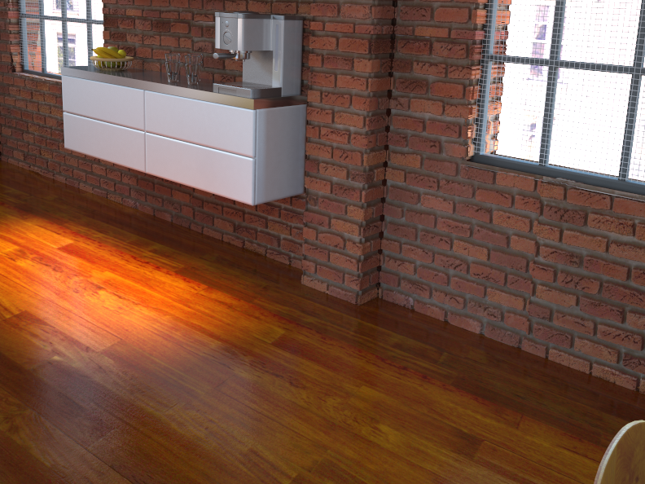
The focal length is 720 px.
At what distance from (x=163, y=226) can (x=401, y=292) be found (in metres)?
1.61

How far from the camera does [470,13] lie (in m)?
2.65

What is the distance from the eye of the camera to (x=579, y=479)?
2.08 meters

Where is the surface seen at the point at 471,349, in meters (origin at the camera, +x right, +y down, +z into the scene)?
(0.58, 0.42, 2.81)

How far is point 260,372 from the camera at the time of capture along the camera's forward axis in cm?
261

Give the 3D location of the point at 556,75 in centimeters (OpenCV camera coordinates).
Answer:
(87, -61, 257)

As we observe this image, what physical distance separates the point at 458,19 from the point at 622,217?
962 millimetres

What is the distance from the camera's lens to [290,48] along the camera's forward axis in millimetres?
3186

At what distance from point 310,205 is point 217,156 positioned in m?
0.49

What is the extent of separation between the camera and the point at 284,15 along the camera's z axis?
3.26m

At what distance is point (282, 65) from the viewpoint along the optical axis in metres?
3.18

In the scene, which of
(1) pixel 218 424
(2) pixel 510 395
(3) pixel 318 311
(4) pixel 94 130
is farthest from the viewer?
(4) pixel 94 130

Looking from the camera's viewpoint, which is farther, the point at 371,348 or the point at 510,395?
the point at 371,348

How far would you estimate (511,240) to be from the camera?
2.75 meters

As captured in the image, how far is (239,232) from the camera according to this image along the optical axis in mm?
3844

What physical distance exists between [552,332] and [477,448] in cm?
71

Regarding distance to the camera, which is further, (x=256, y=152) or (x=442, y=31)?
(x=256, y=152)

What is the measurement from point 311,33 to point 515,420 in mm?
1755

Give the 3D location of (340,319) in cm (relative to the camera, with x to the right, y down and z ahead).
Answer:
(8, 32, 304)

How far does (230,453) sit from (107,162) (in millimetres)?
2888

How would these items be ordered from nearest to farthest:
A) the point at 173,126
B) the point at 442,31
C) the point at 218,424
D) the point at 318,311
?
the point at 218,424
the point at 442,31
the point at 318,311
the point at 173,126

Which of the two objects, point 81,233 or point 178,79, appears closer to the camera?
point 178,79

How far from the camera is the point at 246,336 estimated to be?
2.87m
